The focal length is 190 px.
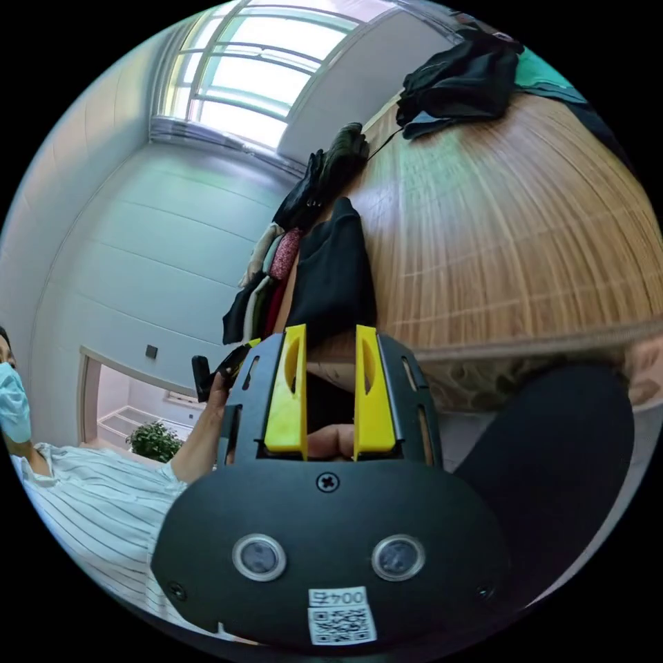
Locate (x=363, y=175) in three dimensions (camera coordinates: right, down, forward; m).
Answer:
(0.124, -0.637, 0.605)

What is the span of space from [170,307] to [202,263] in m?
0.573

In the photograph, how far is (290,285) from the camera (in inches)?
40.46

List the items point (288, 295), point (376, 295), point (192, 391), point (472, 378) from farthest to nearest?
point (192, 391)
point (288, 295)
point (376, 295)
point (472, 378)

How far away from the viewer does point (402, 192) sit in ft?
1.169

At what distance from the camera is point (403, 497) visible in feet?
0.132

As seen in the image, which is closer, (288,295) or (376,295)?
(376,295)

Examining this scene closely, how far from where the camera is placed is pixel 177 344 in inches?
60.55

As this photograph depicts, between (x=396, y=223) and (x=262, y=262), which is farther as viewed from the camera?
(x=262, y=262)

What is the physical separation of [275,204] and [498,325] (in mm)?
2884

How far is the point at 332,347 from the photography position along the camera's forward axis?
1.384 ft

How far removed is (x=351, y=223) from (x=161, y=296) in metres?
2.068

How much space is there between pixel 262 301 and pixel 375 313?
855 millimetres

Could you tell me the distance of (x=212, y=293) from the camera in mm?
1755

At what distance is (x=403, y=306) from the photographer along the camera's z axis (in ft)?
0.886

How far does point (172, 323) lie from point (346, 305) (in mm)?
2003

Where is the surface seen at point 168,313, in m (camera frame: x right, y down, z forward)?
(-1.631, -0.232, 1.501)

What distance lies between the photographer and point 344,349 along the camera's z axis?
380mm

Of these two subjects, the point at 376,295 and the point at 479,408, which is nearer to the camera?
the point at 479,408

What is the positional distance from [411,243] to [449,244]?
80mm

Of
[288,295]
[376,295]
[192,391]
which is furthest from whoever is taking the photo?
[192,391]

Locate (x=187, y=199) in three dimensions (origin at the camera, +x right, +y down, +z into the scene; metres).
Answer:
(-1.751, -1.649, 1.583)

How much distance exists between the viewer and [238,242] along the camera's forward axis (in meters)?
1.930
